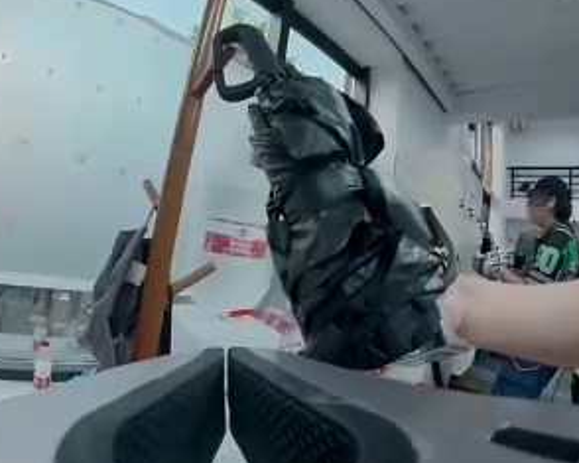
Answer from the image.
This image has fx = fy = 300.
<question>Say the depth of the coat rack near x=188, y=138.</question>
<answer>roughly 37.9 centimetres</answer>
<question>Say the depth of the spot at x=67, y=263.</question>
<answer>roughly 96.6 centimetres</answer>
<question>Say the depth of the spot at x=394, y=85.</question>
<answer>roughly 214.3 centimetres</answer>
<question>Say the depth of the spot at x=64, y=190.</question>
<answer>roughly 92.4 centimetres</answer>
<question>Say the depth of the spot at x=71, y=304.</question>
<answer>roughly 101.7 centimetres</answer>
<question>Say the depth of the spot at x=312, y=268.</question>
<answer>roughly 16.5 centimetres</answer>
